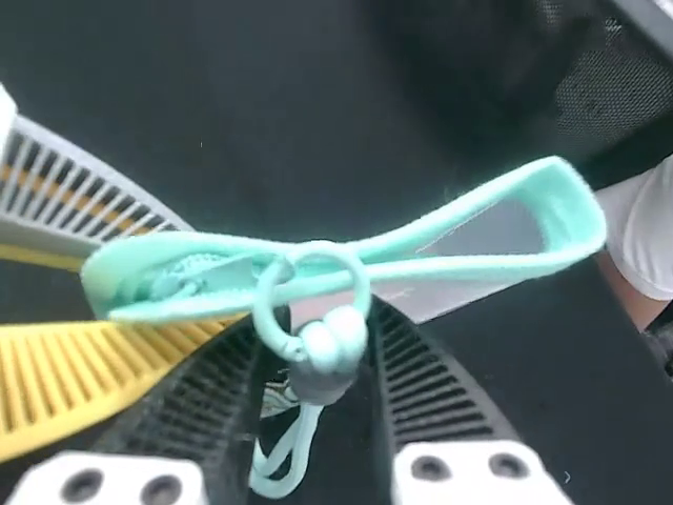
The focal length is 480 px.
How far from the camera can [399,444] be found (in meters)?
0.08

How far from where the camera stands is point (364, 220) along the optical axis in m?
0.38

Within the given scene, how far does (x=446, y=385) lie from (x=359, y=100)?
0.39m

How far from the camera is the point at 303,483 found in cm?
27.6

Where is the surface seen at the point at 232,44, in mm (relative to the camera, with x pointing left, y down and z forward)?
(86, -177, 420)

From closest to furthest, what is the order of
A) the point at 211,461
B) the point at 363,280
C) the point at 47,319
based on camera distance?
the point at 211,461 → the point at 363,280 → the point at 47,319

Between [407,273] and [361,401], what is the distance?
0.22 m

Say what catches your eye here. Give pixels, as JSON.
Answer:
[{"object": "pouch", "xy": [452, 237]}]

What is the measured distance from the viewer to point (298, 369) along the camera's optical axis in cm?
10.1

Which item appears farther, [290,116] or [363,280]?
[290,116]

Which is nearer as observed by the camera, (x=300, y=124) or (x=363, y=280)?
(x=363, y=280)

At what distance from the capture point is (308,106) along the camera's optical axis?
16.44 inches

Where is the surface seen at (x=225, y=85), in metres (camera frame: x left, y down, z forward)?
(0.087, -0.133, 0.394)

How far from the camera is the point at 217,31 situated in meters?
0.42

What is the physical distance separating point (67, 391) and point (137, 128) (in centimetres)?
28.6

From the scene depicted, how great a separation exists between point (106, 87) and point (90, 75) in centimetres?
1.5

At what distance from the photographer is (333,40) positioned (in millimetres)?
472

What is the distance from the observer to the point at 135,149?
336mm
